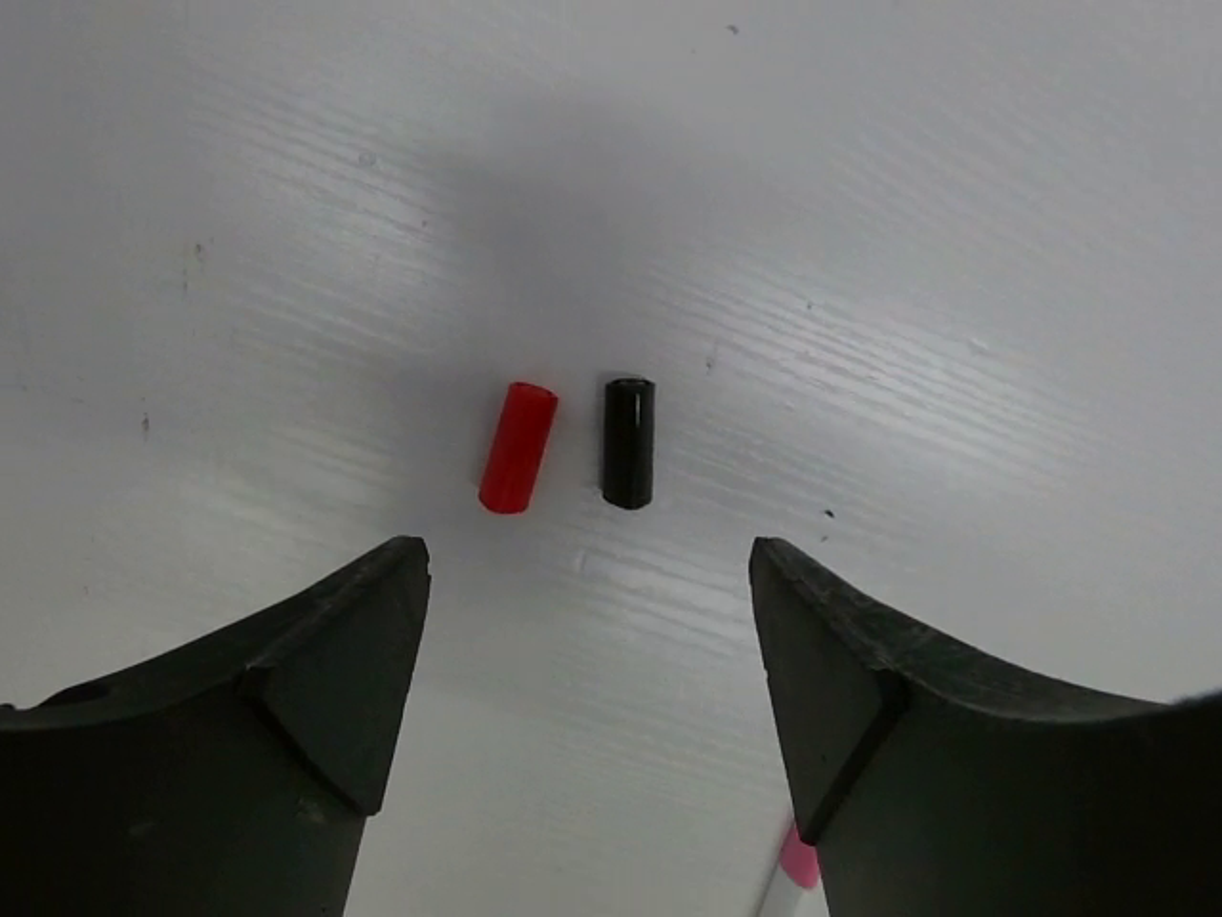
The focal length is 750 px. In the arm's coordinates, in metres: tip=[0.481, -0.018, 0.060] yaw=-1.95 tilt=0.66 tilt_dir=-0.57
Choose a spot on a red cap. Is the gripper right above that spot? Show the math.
Red cap: at (527, 411)
Spot straight below the gripper: (569, 495)
Offset right in the picture ≈ -0.010 m
Offset up in the picture ≈ 0.023 m
Picture right, in the arm's axes = (cos(yaw), sin(yaw)) = (cos(-1.95), sin(-1.95)) = (-0.370, -0.929)
Picture up, in the arm's axes = (-sin(yaw), cos(yaw)) = (0.929, -0.370)
Move = offset right × picture right + offset up × picture up = -0.010 × (-0.370, -0.929) + 0.023 × (0.929, -0.370) = (0.025, 0.001) m
Goal = tip + move = (0.481, -0.018) + (0.025, 0.001) = (0.506, -0.017) m
Distance to move = √(0.025² + 0.001²) = 0.025 m
Lined up (within 0.02 m)? 0.025 ≥ 0.02, so no
